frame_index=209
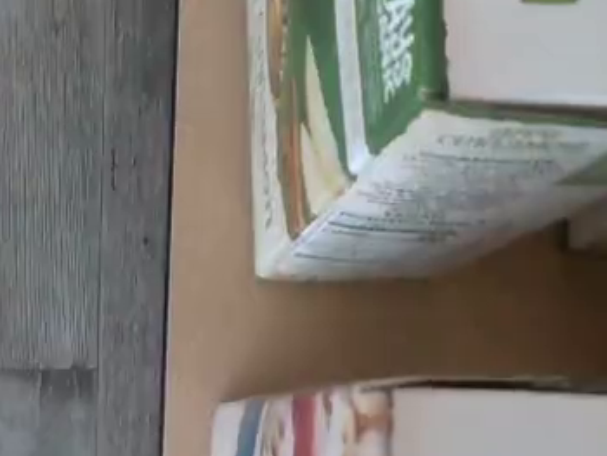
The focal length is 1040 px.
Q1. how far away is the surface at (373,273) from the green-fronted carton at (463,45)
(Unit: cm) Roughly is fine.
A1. 18 cm

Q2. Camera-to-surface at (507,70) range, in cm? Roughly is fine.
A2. 17 cm

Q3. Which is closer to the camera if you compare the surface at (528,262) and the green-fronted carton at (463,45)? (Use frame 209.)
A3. the green-fronted carton at (463,45)

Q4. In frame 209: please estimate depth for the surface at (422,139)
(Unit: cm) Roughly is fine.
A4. 18 cm

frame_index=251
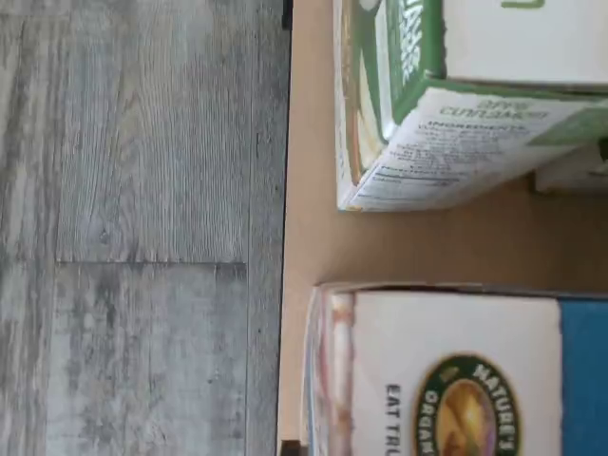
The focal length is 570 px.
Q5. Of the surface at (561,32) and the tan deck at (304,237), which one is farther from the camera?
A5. the tan deck at (304,237)

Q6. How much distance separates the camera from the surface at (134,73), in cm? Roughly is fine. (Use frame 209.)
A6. 45 cm

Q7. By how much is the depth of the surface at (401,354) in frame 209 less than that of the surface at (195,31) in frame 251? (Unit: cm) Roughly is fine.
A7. 6 cm

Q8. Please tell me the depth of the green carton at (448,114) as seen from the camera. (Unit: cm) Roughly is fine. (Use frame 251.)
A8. 14 cm

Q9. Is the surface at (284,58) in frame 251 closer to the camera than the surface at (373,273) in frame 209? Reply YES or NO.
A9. NO

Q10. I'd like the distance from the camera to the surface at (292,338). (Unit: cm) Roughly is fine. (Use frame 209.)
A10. 36 cm

